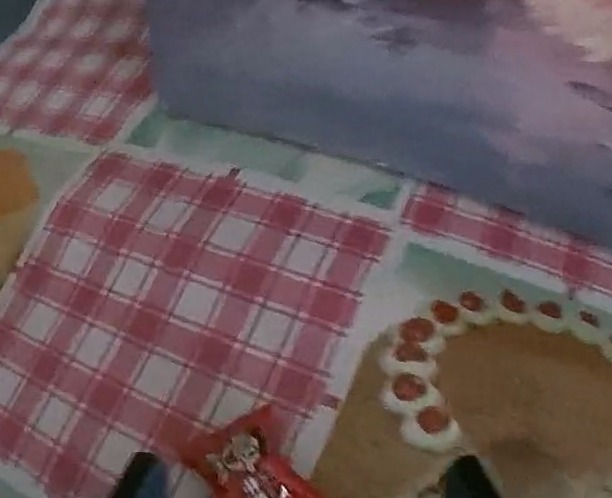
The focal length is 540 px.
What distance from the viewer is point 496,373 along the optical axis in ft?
0.480

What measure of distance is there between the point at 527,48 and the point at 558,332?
0.084 m

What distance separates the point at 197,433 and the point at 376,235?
3.28 inches

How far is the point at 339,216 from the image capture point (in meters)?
0.180

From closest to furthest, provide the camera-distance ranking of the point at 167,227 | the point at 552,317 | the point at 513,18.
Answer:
the point at 513,18
the point at 552,317
the point at 167,227

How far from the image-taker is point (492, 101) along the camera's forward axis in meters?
0.152

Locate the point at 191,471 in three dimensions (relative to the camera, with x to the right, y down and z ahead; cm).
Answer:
(-3.2, 6.1, 14.0)

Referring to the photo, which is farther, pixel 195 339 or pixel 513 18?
pixel 195 339

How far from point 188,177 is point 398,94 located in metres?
0.081

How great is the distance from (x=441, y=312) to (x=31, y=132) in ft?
0.638

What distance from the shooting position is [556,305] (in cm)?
15.6

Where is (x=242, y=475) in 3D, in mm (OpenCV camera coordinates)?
(-15, 55, 123)

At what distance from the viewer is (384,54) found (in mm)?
158

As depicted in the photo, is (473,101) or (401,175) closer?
(473,101)

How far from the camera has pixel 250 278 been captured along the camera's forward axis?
0.559 feet

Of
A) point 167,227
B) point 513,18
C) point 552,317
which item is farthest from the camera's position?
point 167,227

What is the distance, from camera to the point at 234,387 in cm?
15.2

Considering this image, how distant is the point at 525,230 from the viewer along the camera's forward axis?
17.1 centimetres

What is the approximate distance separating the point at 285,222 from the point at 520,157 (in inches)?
3.13

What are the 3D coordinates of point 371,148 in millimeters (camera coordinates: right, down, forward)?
(22, -35, 183)

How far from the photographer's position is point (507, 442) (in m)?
0.135

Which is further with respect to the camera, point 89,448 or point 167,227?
point 167,227

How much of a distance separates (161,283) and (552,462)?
13.2 centimetres
